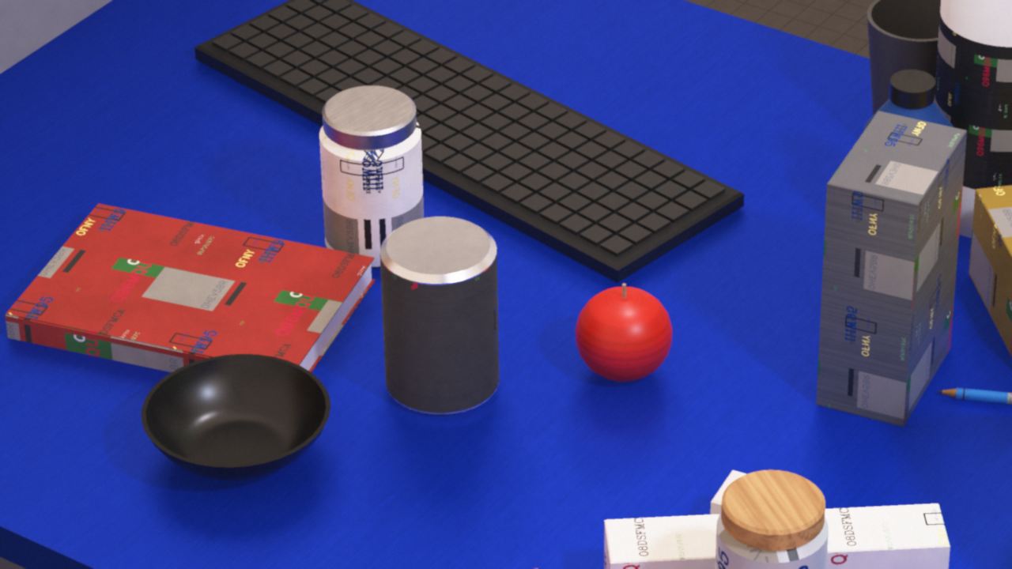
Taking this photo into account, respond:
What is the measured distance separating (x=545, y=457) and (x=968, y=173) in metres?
0.39

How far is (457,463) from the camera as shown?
210.1 cm

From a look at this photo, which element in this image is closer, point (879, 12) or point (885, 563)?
point (885, 563)

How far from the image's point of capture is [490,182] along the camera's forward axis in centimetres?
233.7

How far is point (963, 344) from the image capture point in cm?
219.9

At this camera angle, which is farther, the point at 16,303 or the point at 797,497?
the point at 16,303

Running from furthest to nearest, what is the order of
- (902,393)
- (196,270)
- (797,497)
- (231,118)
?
1. (231,118)
2. (196,270)
3. (902,393)
4. (797,497)

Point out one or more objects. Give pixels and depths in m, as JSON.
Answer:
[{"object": "jar", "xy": [772, 523], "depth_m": 1.866}, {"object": "box", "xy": [889, 267], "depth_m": 2.062}]

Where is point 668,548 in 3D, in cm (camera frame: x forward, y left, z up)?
(196.2, -9.6, -15.6)

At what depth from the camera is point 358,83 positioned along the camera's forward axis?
2.45 metres

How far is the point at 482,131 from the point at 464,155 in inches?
1.24

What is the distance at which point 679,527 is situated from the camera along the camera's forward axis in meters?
1.98

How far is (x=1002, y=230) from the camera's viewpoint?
218.4 centimetres

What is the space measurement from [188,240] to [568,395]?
0.30 metres

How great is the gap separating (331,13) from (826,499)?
0.67 m

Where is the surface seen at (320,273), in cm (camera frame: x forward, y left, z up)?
(224.3, 12.5, 0.7)

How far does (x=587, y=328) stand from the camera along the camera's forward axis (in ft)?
7.04

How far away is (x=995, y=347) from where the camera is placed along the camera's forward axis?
2196 millimetres
